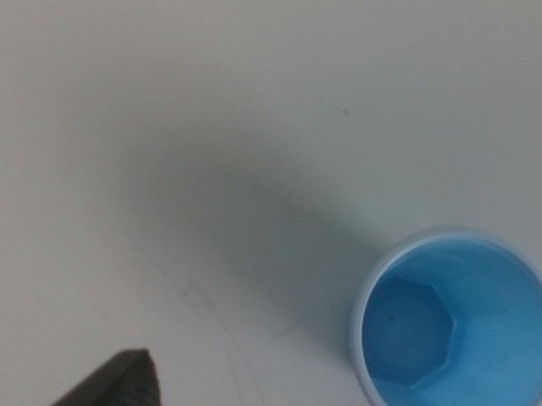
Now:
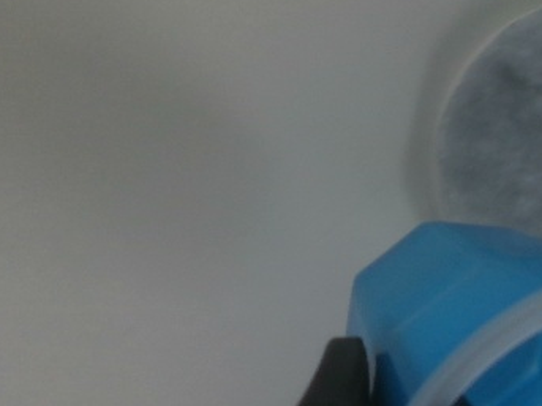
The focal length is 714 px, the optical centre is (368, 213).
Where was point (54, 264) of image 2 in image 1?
[402, 96]
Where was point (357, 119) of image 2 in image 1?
out of view
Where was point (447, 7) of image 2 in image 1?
out of view
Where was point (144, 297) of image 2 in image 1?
[448, 123]
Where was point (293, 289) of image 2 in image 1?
[530, 132]
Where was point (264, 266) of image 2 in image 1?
[514, 116]
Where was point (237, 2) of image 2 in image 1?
out of view
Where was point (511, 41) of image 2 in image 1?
out of view
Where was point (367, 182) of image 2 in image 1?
out of view
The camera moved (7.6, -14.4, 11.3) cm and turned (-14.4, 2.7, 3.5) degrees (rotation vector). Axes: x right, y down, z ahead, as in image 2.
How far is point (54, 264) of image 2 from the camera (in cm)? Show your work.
In image 1: (402, 96)
Lens distortion: small
Without the rotation = (402, 96) rotated by (14.4, -2.7, -3.5) degrees = (356, -101)
Shift in y = -101 - 264 = -365 px
Pixels from centre = -101 - 213 = -314 px
Depth = (focal length * move down - pixels from centre * move ahead) / shift = (714 * (-14.4) - (-314) * 11.3) / (-365) = (-10281.6 - (-3548.2)) / (-365) = -6733.4 / (-365) = 18.4 cm
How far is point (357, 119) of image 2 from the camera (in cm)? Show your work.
In image 1: out of view, so can't triangulate
Depth by eye: about 20.2 cm
